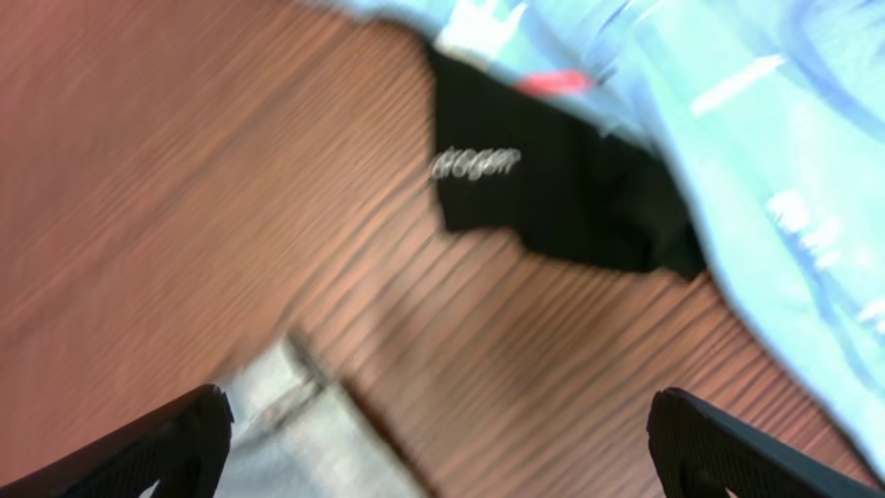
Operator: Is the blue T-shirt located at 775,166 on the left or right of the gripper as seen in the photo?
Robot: right
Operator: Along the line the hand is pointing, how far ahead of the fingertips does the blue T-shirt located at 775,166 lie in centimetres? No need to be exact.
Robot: 13 centimeters
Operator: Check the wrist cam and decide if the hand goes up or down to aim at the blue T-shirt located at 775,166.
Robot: up
